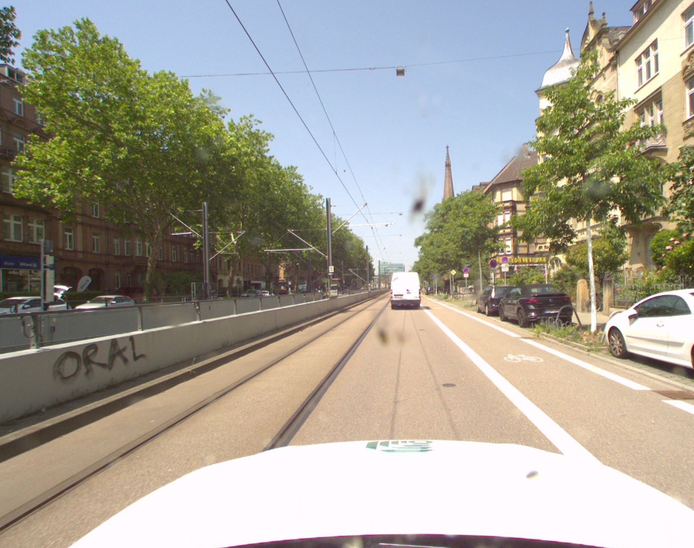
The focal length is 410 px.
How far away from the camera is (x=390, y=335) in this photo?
12.8 meters

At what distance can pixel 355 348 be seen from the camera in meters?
10.5

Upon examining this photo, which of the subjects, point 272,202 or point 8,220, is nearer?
point 8,220

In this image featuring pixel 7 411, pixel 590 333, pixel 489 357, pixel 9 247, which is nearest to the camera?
pixel 7 411

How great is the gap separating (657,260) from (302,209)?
175ft

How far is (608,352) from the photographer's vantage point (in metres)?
8.33

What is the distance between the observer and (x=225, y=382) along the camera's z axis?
712 centimetres

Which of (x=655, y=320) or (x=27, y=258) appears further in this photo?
(x=27, y=258)

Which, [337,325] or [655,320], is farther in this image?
[337,325]

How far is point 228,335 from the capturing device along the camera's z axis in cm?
1053

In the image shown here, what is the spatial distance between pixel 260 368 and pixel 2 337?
34.2ft

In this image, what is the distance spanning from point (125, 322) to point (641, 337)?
1957 centimetres

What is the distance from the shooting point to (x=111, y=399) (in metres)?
5.80

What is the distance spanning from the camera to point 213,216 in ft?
118

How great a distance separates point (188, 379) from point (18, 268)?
1456 inches

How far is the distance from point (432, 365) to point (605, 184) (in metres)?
6.60

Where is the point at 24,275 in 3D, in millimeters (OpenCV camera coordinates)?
(-27320, 244, 38886)

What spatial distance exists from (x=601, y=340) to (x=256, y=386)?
314 inches

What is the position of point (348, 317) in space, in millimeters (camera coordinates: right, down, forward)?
(234, 2280, 21840)

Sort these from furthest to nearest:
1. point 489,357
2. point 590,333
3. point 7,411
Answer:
point 590,333 → point 489,357 → point 7,411

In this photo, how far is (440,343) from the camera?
10.9m

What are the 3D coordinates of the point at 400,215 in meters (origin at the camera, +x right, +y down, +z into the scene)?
(6.90, -7.19, 50.69)

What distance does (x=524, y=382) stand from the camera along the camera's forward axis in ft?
20.3
